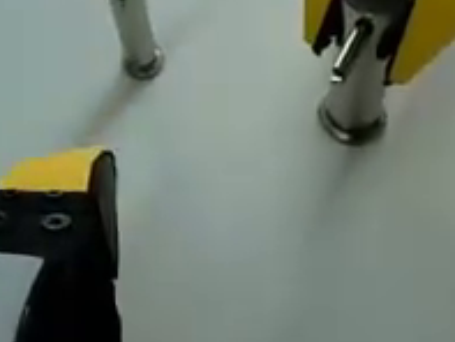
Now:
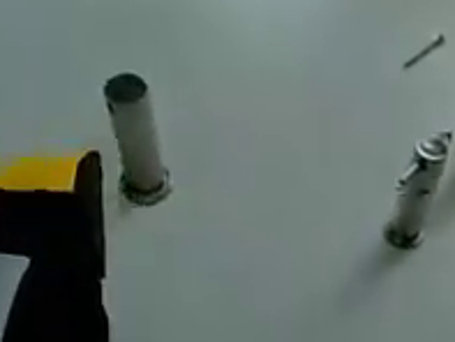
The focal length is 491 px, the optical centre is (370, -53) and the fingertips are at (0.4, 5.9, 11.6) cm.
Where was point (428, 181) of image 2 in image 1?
out of view
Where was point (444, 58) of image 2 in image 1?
out of view
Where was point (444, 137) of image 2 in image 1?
out of view
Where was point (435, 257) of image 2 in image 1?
[175, 82]
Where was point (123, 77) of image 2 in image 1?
out of view
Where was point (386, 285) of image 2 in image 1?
[125, 122]
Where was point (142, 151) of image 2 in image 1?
out of view
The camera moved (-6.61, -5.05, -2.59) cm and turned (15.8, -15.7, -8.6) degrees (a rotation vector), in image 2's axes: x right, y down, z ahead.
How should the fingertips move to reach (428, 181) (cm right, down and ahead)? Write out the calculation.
In image 1: out of view, so can't triangulate
Depth by eye: about 18.2 cm
Right of the camera: about 2.4 cm
Down from the camera: about 9.5 cm
From the fingertips = (right, down, depth) - fingertips = (2.4, 9.5, 18.2) - (0.4, 5.9, 11.6) = (2.0, 3.6, 6.6) cm
Between the fingers? no
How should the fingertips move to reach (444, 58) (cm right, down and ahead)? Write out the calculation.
In image 1: out of view, so can't triangulate
Depth by eye: about 35.2 cm
Right of the camera: about 5.5 cm
Down from the camera: about 8.2 cm
From the fingertips = (right, down, depth) - fingertips = (5.5, 8.2, 35.2) - (0.4, 5.9, 11.6) = (5.1, 2.3, 23.6) cm
Between the fingers? no
